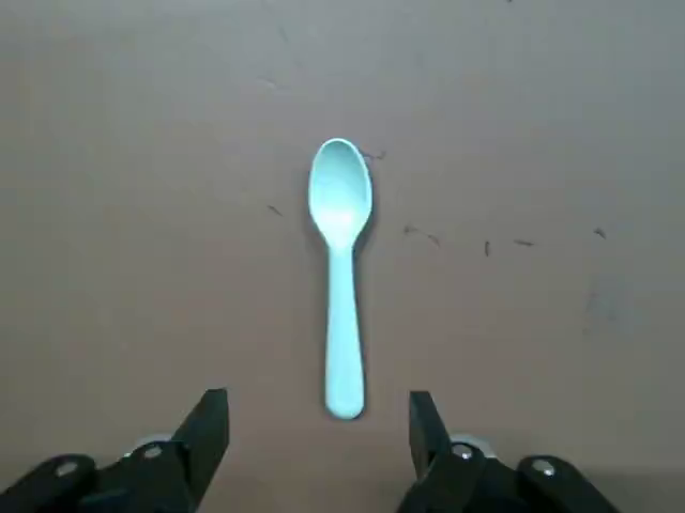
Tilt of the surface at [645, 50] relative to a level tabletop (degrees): 0 degrees
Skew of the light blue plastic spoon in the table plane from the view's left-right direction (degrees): 89 degrees
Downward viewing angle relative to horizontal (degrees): 77 degrees
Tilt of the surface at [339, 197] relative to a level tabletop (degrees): 3 degrees
